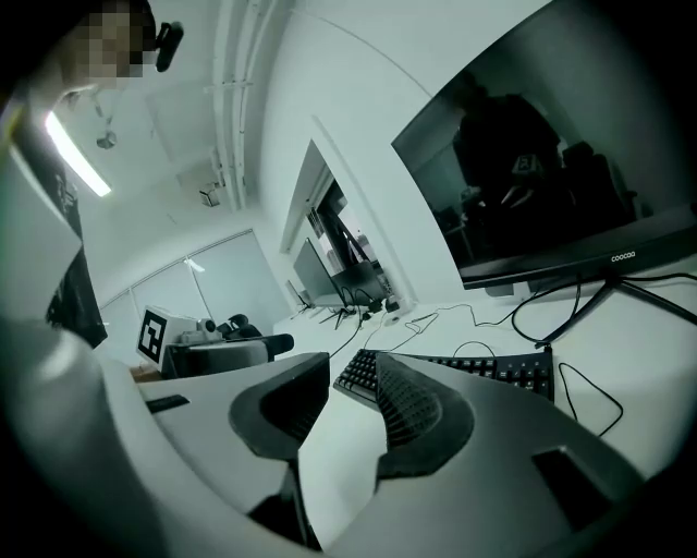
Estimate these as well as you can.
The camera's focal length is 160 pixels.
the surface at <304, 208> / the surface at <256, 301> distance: 1.73 metres.
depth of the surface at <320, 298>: 1.02 metres.
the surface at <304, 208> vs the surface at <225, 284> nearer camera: The surface at <304, 208>.
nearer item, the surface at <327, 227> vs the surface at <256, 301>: The surface at <327, 227>.
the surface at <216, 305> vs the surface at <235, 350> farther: The surface at <216, 305>.
